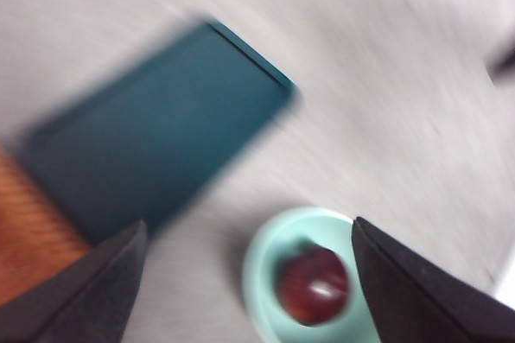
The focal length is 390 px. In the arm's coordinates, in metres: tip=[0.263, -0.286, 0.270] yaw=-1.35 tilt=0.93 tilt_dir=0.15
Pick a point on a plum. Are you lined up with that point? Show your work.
Plum: at (314, 286)
Going straight down, the gripper lands at: (228, 330)
Gap right in the image ~ 0.065 m
Gap up in the image ~ 0.025 m
Image right, in the arm's axes = (cos(yaw), sin(yaw)) = (cos(-1.35), sin(-1.35)) = (0.219, -0.976)
Image up, in the arm's axes = (-sin(yaw), cos(yaw)) = (0.976, 0.219)
Move = gap right * image right + gap up * image up = 0.065 * (0.219, -0.976) + 0.025 * (0.976, 0.219) = (0.039, -0.058) m
New position = tip + move = (0.263, -0.286) + (0.039, -0.058) = (0.302, -0.344) m
Distance to move = sqrt(0.039**2 + (-0.058)**2) = 0.070 m
Lined up (within 0.02 m)? 0.070 >= 0.02, so no
